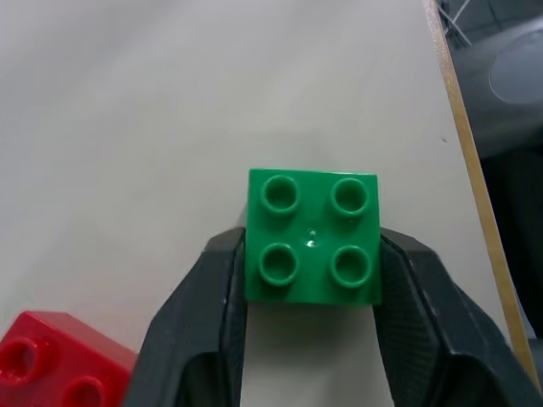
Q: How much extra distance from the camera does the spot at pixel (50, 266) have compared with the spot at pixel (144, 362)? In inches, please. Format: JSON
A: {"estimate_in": 2.1}
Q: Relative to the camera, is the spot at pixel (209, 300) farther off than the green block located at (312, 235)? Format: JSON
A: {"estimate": false}
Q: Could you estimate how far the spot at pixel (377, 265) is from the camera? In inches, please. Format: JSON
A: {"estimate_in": 3.4}
